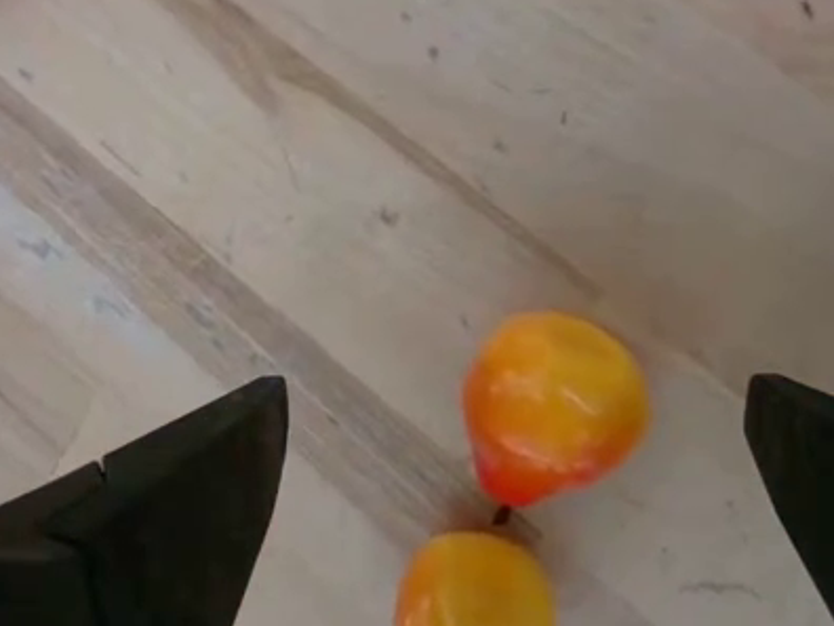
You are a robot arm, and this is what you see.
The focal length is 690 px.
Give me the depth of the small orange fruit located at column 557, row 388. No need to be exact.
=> 11cm
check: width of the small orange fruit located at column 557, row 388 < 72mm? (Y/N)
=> Y
